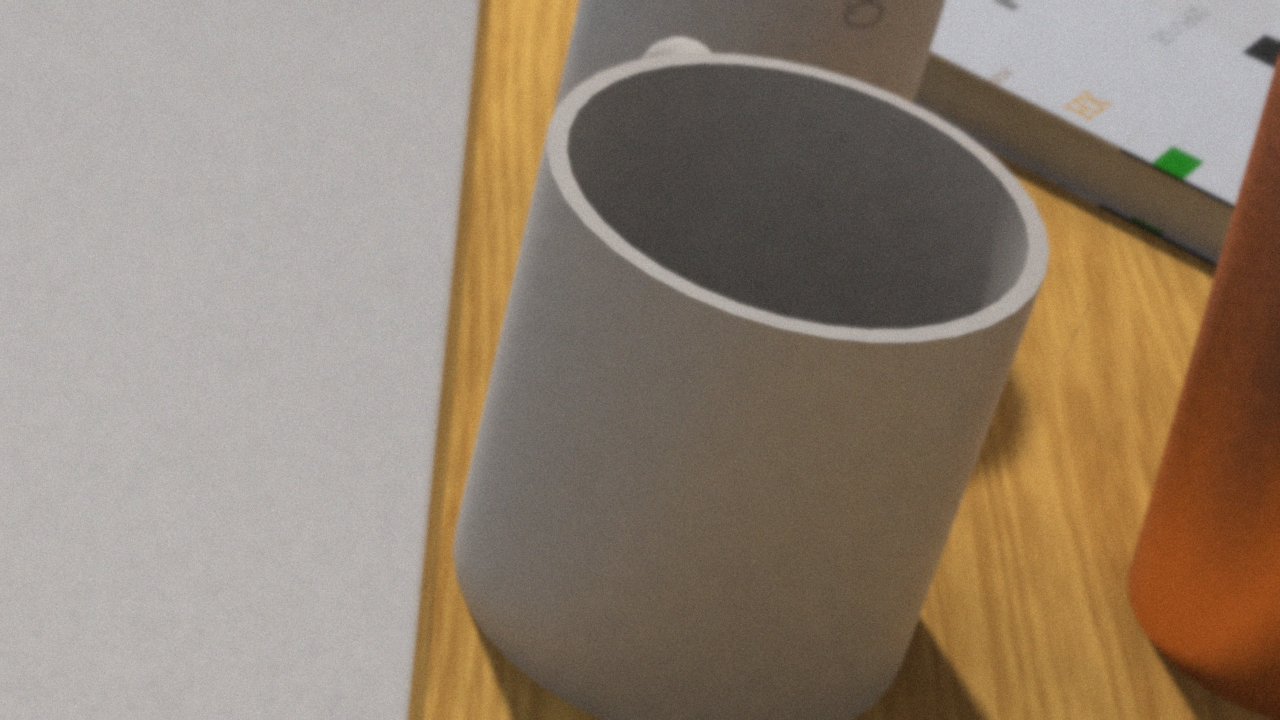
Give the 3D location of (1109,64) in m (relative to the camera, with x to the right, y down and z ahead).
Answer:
(0.101, -0.064, 0.580)

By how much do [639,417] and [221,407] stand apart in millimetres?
1495

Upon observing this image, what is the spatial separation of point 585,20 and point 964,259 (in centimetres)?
12.2

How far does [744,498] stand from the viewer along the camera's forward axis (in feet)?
1.226

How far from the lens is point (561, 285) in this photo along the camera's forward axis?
375 mm

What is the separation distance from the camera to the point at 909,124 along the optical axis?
41.4 cm

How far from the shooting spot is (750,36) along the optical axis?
1.579 feet

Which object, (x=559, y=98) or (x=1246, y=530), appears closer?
(x=1246, y=530)

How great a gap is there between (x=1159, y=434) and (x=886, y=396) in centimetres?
14.3

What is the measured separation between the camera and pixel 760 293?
43.9 cm

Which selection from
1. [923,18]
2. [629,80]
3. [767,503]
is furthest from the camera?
[923,18]

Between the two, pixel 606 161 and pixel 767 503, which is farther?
pixel 606 161

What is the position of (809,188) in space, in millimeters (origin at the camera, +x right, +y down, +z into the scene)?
(27, -27, 427)

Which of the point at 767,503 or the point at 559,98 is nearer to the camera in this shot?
the point at 767,503

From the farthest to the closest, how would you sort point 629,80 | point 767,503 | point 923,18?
point 923,18 → point 629,80 → point 767,503

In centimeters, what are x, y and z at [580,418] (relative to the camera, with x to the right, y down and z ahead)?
(-0.8, 0.8, 37.9)

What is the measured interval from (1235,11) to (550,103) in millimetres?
173

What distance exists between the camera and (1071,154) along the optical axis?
55.9 centimetres

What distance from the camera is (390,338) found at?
1946mm

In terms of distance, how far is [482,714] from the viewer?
396 mm

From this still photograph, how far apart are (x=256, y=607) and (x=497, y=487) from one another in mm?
1309

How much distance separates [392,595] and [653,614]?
134.8 cm

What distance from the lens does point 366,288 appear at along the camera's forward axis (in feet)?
6.530
